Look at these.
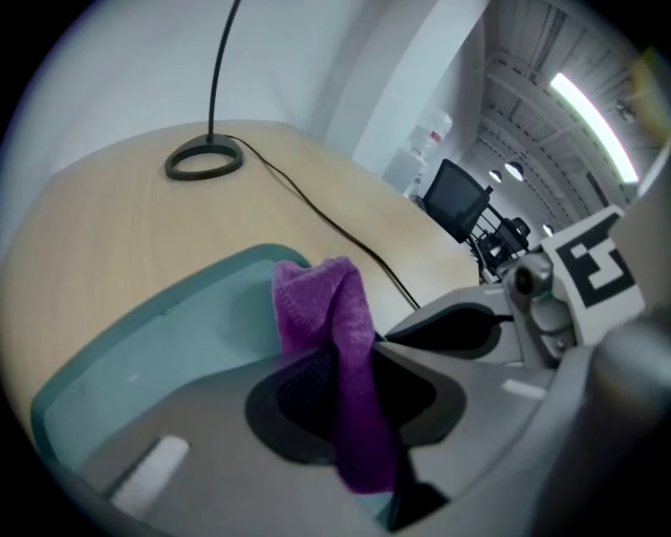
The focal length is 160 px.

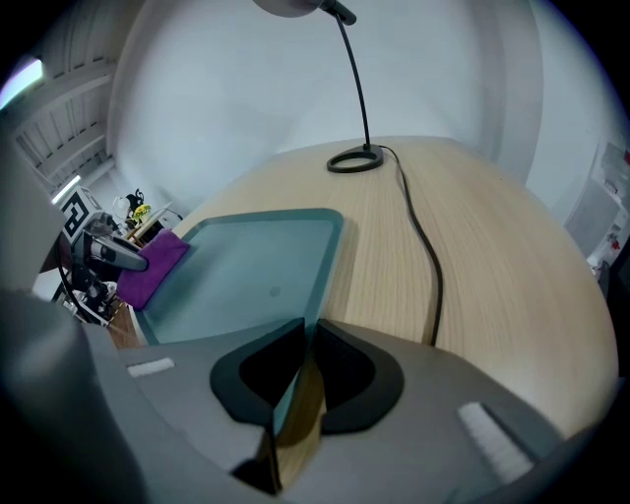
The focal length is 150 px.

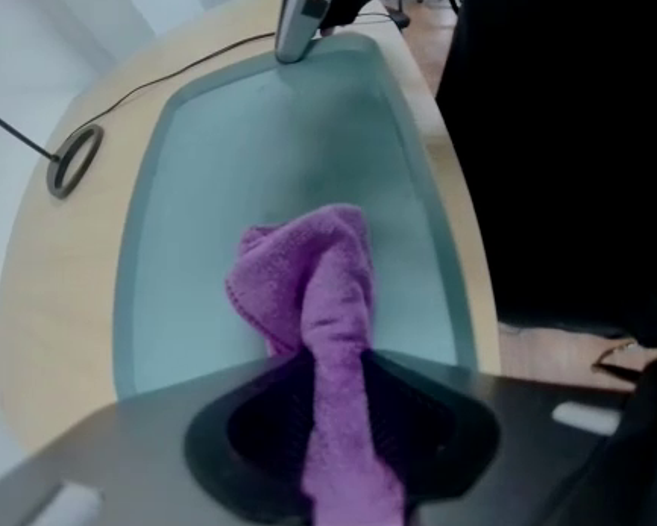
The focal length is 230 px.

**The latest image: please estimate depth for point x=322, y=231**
Point x=322, y=231 sits 12.1 centimetres from the camera.

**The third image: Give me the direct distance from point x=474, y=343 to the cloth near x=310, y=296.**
The distance of point x=474, y=343 from the cloth near x=310, y=296 is about 8.9 centimetres.

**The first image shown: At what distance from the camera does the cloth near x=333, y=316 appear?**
Measured from the camera, the cloth near x=333, y=316 is 11.1 centimetres away.

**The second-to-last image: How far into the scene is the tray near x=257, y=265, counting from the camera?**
From where the picture was taken, the tray near x=257, y=265 is about 16.6 centimetres away.

